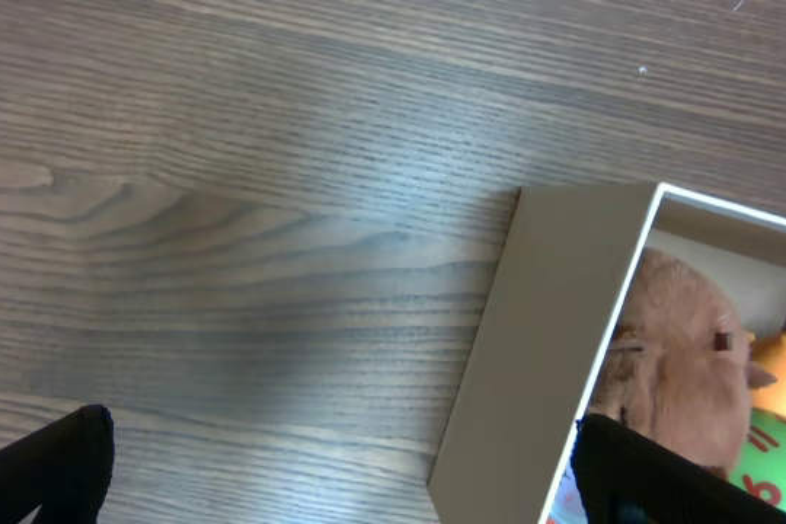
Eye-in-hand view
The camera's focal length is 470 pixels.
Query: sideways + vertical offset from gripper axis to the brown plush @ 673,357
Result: Right 12.0 centimeters / down 3.4 centimeters
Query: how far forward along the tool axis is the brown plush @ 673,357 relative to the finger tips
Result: Around 6.9 centimeters
